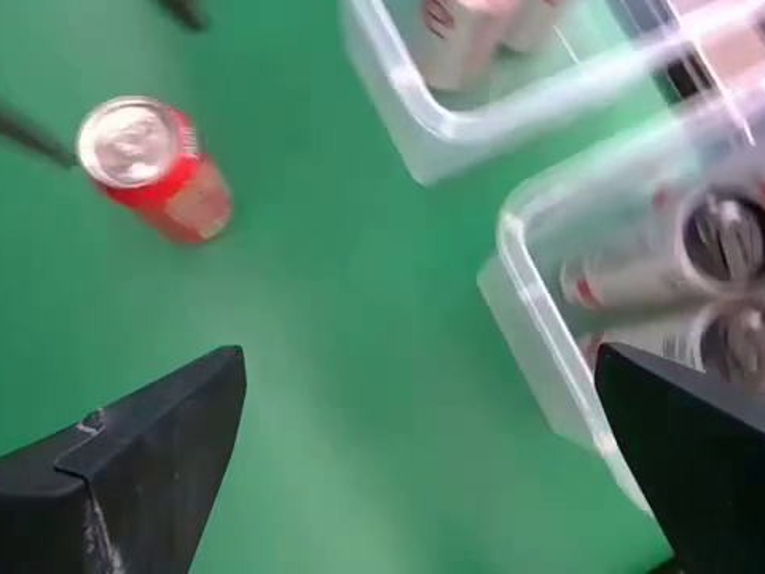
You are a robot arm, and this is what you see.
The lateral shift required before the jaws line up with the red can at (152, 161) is one hundred thirty-nine millimetres left.
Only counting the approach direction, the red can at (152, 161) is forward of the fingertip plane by one hundred ninety-five millimetres.
